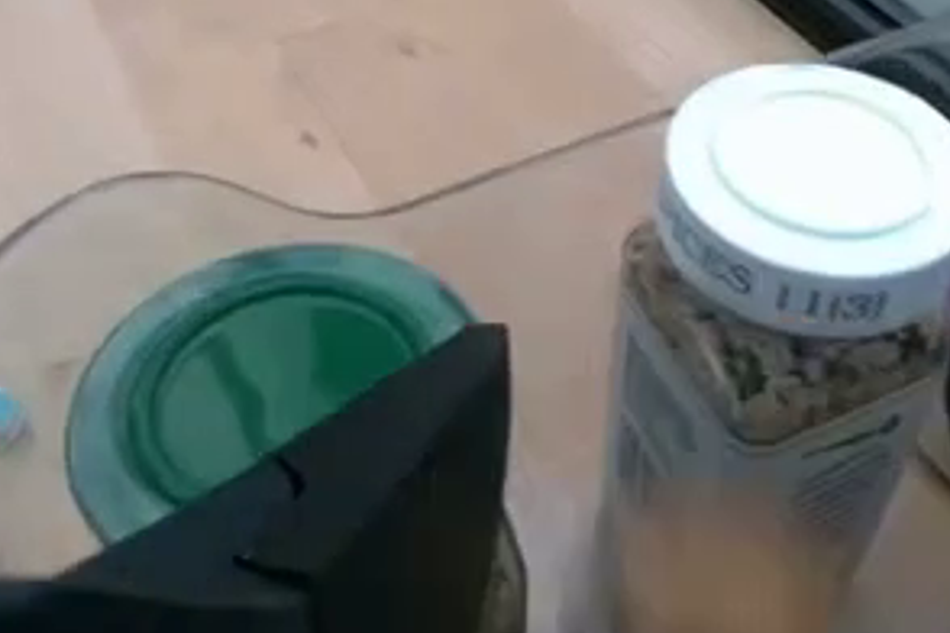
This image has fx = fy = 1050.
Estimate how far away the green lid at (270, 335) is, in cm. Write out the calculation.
True span ≈ 4.1 cm
Edges: (66, 468), (394, 255)
Span in the image = √((394 - 66)² + (468 - 255)²) = 391 px
Distance = focal length · true span / span in the image = 1050 · 4.1 / 391 = 11.0 cm
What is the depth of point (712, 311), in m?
0.142
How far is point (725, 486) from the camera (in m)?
0.145
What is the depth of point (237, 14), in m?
0.350
